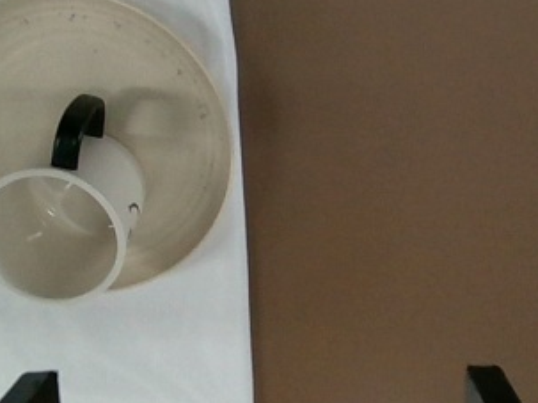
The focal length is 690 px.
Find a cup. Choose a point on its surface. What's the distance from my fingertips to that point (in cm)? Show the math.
Where the fingertips would meet: pixel (264, 380), depth ≈ 16.4 cm
Cup: pixel (50, 226), depth ≈ 51.2 cm
Forward = object depth - fingertip depth = 51.2 - 16.4 = 34.8 cm
Right of the fingertips ≈ -18.3 cm
Down from the fingertips ≈ 1.2 cm
Distance = √(forward² + right² + down²) = √(34.8² + (-18.3)² + 1.2²) = 39.3 cm
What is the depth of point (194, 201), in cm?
51.1
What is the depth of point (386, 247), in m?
0.537
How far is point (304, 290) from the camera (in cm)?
54.9
